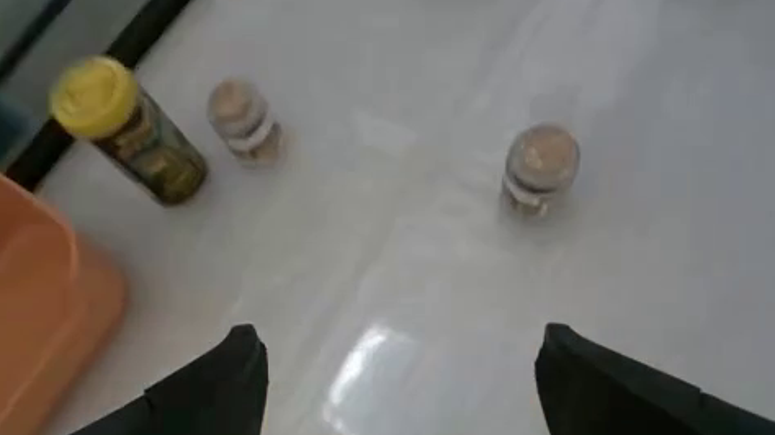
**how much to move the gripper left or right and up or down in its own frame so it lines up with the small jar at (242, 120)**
8.3 cm to the left, 2.4 cm up

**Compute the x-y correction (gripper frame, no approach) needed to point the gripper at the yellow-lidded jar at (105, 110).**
15.2 cm to the left, 3.4 cm up

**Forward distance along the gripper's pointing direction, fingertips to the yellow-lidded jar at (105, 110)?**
~21.5 cm

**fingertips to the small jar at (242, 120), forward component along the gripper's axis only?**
~26.2 cm

